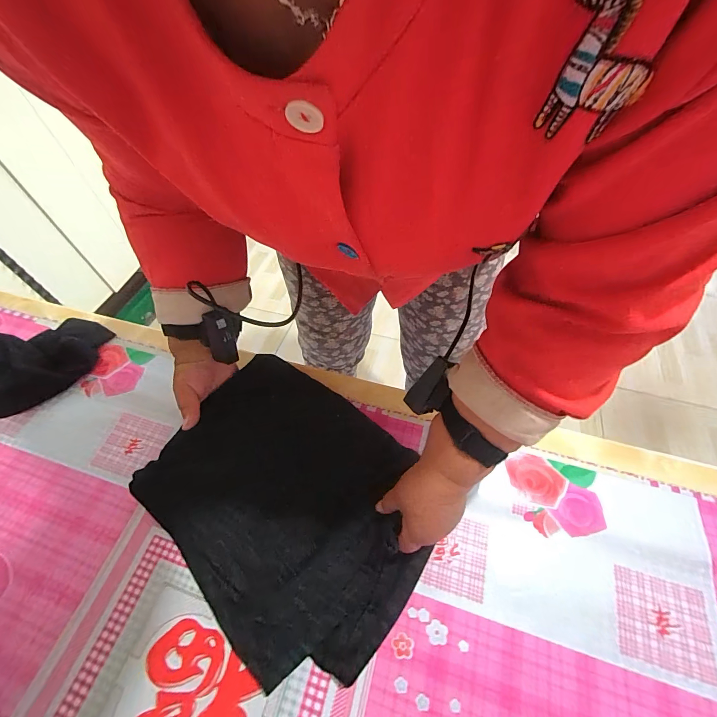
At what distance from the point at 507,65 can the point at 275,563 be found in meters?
0.49

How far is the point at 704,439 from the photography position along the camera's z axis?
110.2 cm

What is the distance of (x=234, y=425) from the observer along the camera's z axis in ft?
1.60

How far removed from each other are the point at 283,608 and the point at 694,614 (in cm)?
46.1

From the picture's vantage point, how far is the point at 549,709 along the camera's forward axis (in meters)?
0.34

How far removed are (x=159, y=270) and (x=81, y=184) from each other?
3.632 feet

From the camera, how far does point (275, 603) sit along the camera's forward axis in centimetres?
38.7

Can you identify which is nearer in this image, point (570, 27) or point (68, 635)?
point (570, 27)

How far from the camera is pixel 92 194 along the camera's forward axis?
1.18 meters

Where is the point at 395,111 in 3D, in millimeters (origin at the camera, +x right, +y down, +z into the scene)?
(18, -119, 161)

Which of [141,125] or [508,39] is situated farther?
[141,125]

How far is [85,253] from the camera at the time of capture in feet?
3.92

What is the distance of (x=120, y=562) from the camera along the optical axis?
16.81 inches

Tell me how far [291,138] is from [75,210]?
1401 mm

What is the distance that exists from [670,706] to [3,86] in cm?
171.1

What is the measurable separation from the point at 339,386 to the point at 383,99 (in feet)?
1.37

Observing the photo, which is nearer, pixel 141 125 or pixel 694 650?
pixel 141 125

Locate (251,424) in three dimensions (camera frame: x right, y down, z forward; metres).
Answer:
(-0.155, 0.095, 0.485)

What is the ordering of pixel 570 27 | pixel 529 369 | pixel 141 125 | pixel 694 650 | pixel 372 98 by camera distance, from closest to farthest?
pixel 570 27 < pixel 372 98 < pixel 141 125 < pixel 529 369 < pixel 694 650

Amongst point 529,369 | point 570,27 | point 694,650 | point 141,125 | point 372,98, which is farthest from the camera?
point 694,650

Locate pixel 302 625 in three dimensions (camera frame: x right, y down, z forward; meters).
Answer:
(-0.063, 0.299, 0.375)

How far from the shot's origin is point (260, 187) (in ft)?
0.70

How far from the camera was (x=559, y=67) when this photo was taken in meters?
0.14
